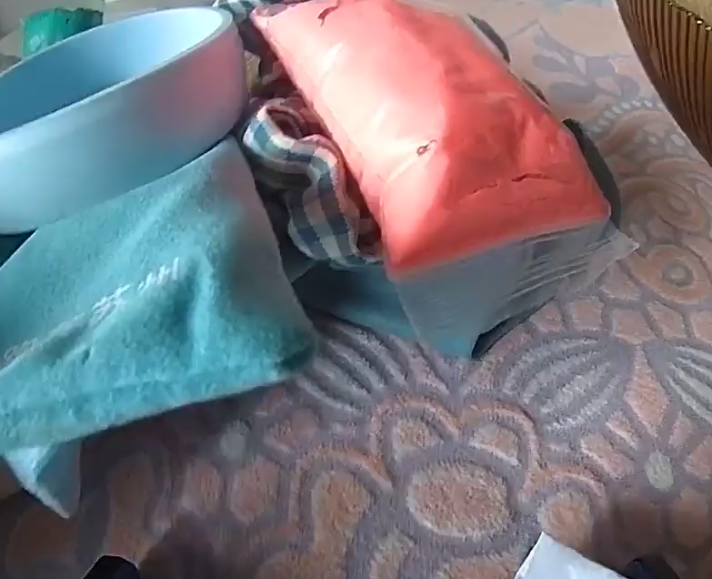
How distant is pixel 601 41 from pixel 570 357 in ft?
0.681

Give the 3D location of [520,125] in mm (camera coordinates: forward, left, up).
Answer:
(91, -28, 29)

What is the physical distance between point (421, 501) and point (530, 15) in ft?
0.883

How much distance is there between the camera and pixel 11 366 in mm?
51

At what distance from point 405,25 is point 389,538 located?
99 mm

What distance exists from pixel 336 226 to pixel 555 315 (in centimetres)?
7.3

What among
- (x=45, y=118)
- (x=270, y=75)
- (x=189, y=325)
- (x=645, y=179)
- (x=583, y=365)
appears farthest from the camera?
(x=645, y=179)

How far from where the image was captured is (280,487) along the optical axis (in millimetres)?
114

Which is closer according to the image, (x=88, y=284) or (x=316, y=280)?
(x=88, y=284)

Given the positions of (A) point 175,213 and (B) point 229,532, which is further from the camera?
(B) point 229,532

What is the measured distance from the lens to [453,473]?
115 mm

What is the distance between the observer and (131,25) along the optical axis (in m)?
0.118

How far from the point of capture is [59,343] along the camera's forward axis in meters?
0.054

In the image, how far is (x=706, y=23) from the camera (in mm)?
112

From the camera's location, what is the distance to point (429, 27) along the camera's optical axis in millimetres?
95

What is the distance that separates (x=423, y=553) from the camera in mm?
103

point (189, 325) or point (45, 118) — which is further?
point (45, 118)

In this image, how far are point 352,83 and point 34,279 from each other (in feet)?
0.193

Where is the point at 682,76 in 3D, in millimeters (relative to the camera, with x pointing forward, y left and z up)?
(134, -91, 66)

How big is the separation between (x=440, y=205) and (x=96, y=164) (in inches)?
2.19

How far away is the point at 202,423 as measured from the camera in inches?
4.95

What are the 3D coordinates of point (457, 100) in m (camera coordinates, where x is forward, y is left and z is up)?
(0.086, -0.016, 0.031)

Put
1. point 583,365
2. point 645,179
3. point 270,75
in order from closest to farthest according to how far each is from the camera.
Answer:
point 270,75, point 583,365, point 645,179
